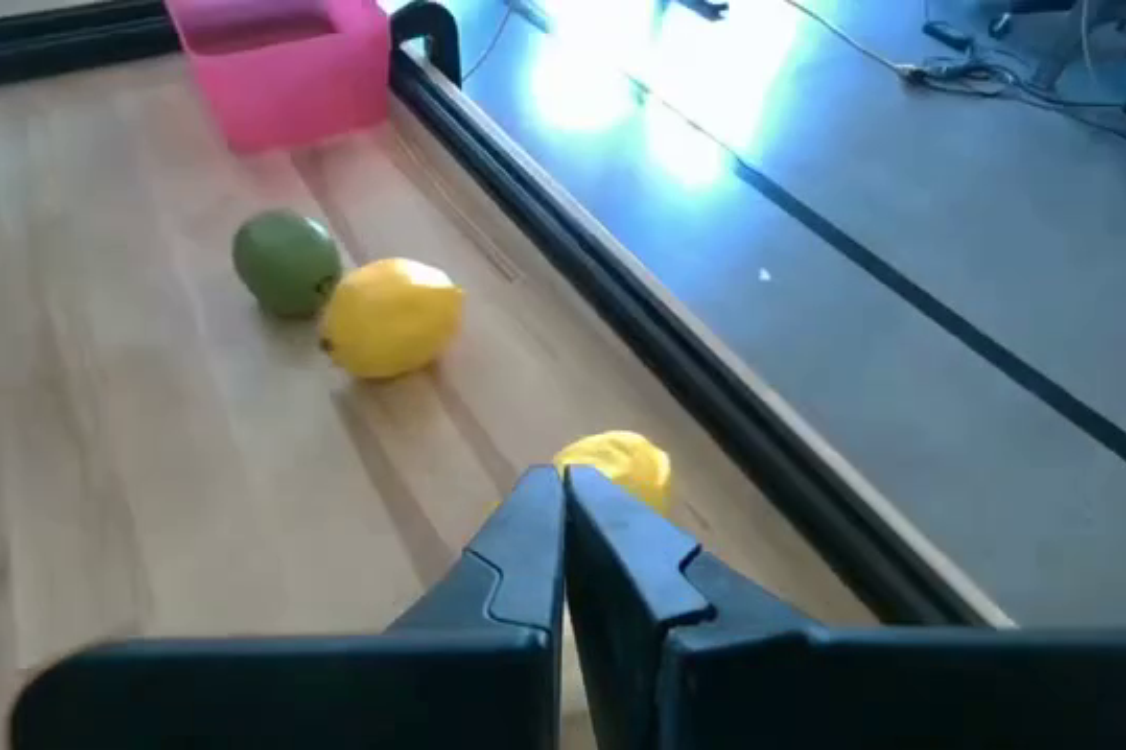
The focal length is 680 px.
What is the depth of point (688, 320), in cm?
32.6
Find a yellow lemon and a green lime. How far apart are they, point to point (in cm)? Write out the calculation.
Yellow lemon: pixel (391, 320), depth: about 29.2 cm
Green lime: pixel (289, 262), depth: about 31.9 cm
Difference in the image plane: about 6.1 cm
Depth difference = 31.9 - 29.2 = 2.7 cm
Distance = sqrt(difference in the image plane^2 + depth difference^2) = sqrt(6.1^2 + 2.7^2) = 6.7 cm
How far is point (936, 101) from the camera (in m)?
2.401
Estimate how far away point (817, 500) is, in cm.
26.8
